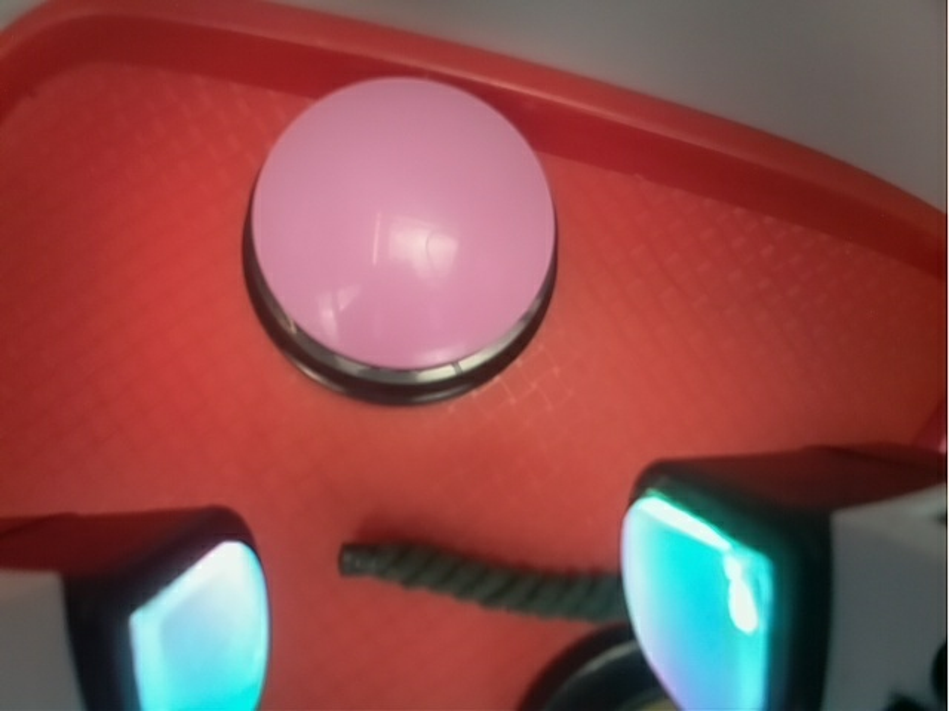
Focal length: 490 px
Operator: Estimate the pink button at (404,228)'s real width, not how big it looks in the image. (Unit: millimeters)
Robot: 68 millimeters
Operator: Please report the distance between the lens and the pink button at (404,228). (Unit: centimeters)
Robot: 10.7 centimeters
